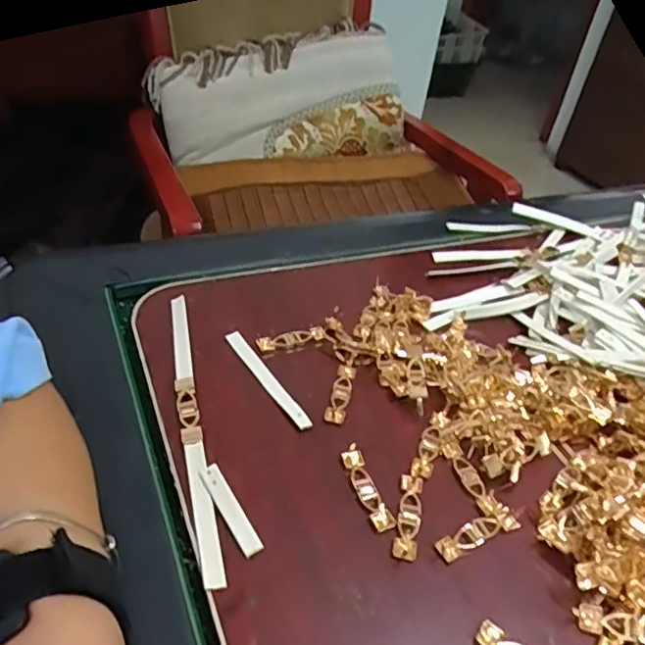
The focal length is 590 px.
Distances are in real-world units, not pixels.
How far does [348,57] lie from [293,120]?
0.662ft

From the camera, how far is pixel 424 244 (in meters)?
0.540

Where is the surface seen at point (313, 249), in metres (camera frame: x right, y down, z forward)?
(-0.008, -0.061, 0.492)

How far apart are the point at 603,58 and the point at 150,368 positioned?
2.595m

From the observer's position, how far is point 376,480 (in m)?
0.331

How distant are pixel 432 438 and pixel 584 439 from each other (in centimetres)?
10.0

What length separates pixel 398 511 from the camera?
31.9cm

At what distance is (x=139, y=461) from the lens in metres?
0.323

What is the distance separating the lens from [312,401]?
14.78 inches

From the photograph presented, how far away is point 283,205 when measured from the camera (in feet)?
3.443

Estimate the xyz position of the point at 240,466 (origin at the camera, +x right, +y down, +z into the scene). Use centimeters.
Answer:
(-4.6, 8.1, 33.3)

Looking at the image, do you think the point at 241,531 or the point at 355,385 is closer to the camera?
the point at 241,531

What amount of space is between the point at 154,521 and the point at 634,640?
0.239 meters

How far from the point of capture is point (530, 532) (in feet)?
1.043

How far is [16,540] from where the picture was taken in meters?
0.215

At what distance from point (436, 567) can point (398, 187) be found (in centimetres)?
90.7

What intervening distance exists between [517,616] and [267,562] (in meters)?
0.124

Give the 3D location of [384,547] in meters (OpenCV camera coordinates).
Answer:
(0.032, 0.116, 0.306)

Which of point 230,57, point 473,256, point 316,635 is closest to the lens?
point 316,635

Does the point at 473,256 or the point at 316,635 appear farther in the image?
the point at 473,256

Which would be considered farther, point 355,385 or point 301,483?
point 355,385

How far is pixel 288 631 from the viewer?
26.8 centimetres

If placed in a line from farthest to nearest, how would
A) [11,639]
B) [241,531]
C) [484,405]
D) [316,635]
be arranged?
[484,405] > [241,531] > [316,635] > [11,639]
